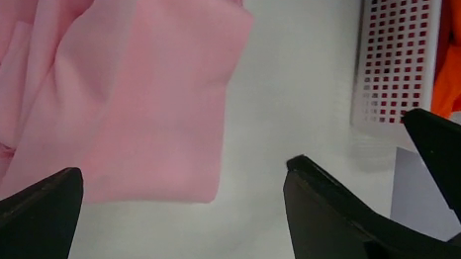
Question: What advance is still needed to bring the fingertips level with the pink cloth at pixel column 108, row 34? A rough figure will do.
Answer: approximately 66 mm

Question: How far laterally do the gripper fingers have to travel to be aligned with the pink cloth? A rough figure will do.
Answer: 35 mm left

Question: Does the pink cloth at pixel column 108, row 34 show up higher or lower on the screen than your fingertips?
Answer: higher

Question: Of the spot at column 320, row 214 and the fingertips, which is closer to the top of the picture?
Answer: the fingertips

